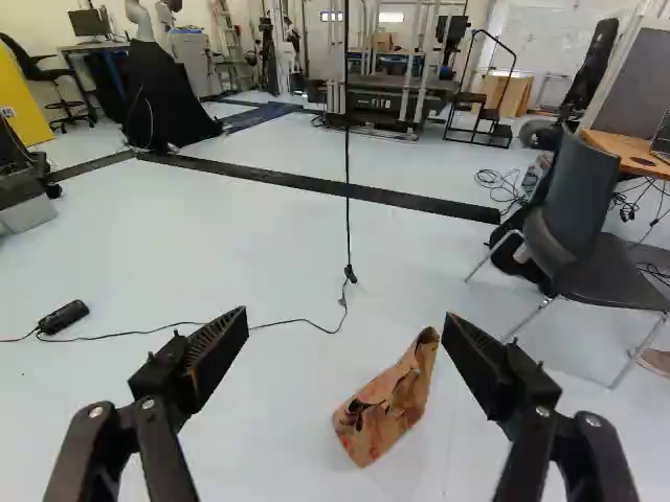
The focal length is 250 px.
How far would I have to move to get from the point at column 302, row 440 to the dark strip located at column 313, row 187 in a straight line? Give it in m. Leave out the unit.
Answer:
1.940
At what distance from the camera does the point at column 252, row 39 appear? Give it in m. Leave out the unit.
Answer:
6.126
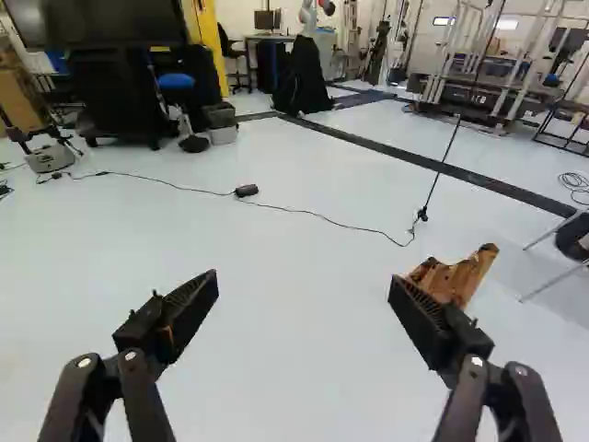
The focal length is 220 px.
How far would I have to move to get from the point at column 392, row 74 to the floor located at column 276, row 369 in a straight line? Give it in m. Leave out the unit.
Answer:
7.575
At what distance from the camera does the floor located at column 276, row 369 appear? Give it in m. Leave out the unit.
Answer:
0.853
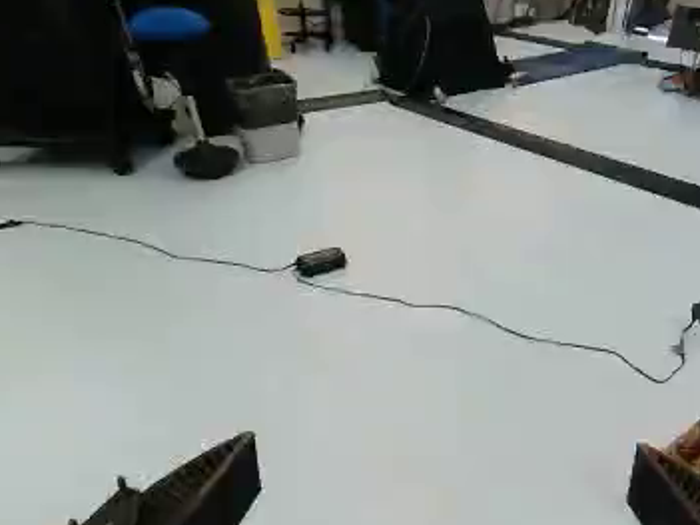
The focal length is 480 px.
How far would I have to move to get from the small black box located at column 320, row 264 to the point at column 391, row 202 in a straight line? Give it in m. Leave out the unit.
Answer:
0.677
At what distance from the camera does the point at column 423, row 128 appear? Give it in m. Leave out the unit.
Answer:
3.305
